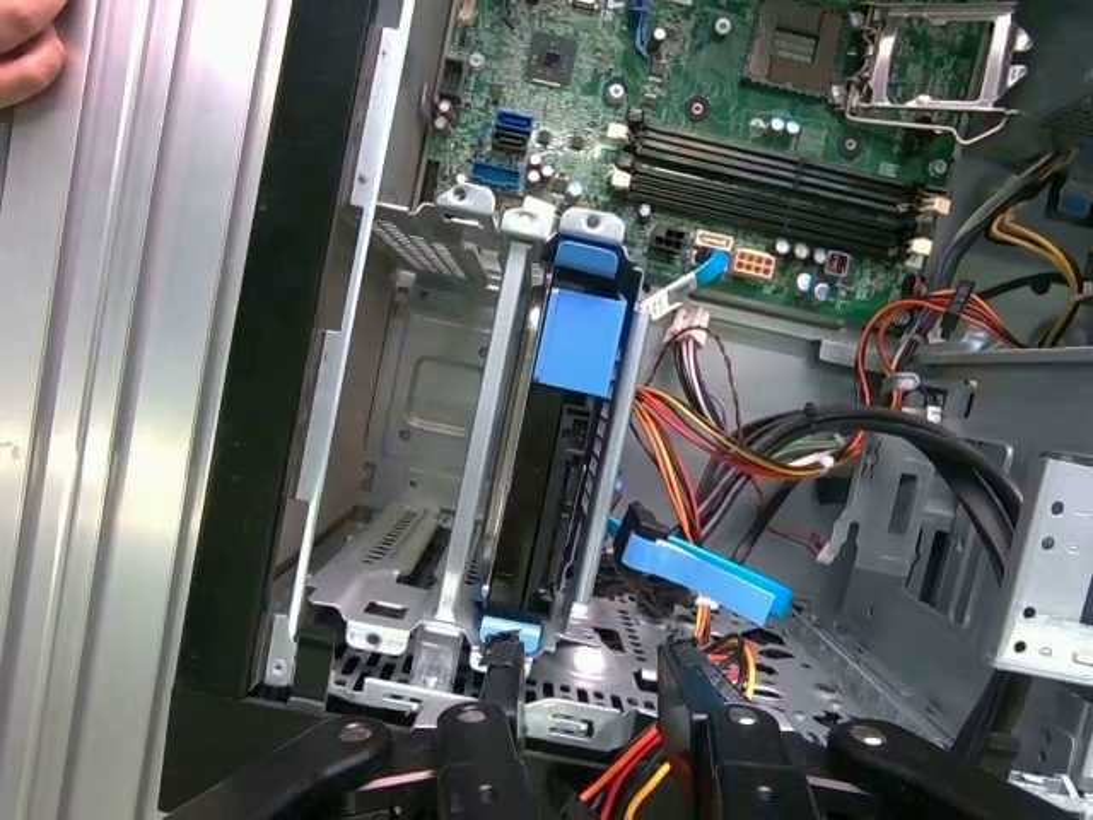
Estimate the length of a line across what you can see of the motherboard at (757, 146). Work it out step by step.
Real span: about 24.6 cm
Endpoints: (438, 94), (946, 178)
Span in the image = sqrt((946 - 438)^2 + (178 - 94)^2) = 515 px
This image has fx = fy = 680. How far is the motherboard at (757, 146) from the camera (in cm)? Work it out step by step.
Depth = focal length * real span / span in the image = 680 * 24.6 / 515 = 32.5 cm
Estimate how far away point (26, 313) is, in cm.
33.6
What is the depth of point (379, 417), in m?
0.340
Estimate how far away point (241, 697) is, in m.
0.174
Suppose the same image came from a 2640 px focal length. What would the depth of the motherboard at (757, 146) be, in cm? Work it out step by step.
Depth = focal length * real span / span in the image = 2640 * 24.6 / 515 = 126.1 cm
